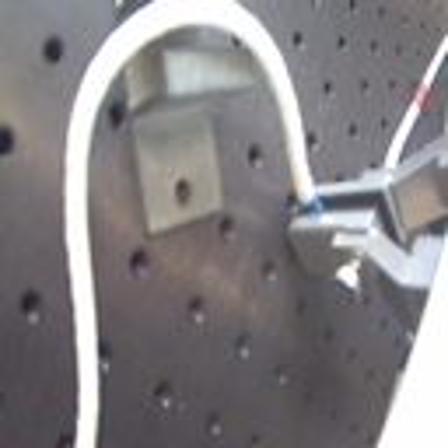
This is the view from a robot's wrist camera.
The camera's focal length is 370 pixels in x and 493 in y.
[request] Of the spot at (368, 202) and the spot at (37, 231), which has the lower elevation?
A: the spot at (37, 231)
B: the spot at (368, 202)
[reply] A
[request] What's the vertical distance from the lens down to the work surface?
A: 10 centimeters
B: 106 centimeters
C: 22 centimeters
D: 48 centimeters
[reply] A
